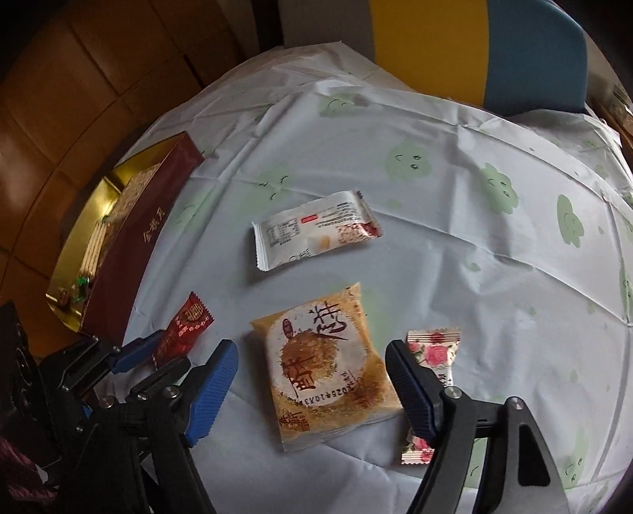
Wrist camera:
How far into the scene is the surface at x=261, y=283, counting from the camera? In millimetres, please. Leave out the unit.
176
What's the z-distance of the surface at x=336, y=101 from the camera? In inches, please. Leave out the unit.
10.0
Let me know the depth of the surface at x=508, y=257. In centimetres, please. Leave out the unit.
14.0
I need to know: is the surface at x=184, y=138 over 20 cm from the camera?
yes
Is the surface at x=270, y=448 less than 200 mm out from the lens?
yes
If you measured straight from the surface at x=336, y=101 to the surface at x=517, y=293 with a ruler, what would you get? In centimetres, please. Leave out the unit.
29.4
